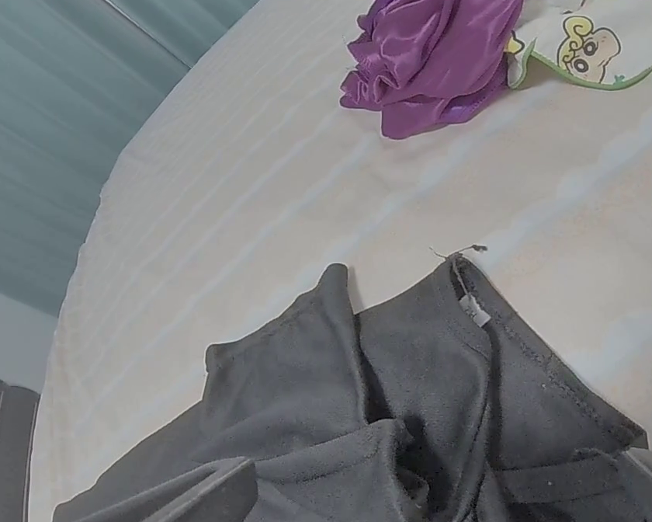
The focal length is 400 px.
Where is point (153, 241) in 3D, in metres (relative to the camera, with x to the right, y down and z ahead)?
(-0.250, -0.027, 0.581)

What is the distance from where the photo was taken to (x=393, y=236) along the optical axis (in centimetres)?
24.5

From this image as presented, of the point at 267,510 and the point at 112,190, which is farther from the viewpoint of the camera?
the point at 112,190

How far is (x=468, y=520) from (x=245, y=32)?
1054mm

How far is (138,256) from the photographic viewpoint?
602mm

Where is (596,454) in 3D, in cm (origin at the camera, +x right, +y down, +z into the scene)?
(9.0, 6.8, 10.9)

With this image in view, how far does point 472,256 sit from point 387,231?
6.6 centimetres

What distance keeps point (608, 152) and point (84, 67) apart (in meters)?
1.787

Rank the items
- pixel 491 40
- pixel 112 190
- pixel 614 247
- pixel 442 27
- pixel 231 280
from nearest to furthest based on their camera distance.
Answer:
1. pixel 614 247
2. pixel 491 40
3. pixel 442 27
4. pixel 231 280
5. pixel 112 190

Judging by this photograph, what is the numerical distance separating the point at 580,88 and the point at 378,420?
0.216 m

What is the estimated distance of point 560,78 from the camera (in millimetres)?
206

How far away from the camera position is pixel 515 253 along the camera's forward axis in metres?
0.181

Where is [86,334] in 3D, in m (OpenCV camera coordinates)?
(-0.421, 0.123, 0.674)

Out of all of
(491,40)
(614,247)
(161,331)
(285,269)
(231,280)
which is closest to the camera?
(614,247)

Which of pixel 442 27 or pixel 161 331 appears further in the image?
pixel 161 331

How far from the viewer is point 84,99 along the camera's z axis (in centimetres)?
149.9

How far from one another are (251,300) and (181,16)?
4.701 ft

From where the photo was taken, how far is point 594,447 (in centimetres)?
11.1

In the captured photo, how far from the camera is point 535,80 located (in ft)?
0.718

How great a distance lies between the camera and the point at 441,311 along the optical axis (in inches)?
7.37

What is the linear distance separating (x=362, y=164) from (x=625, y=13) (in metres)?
0.208

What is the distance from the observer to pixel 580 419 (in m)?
0.122
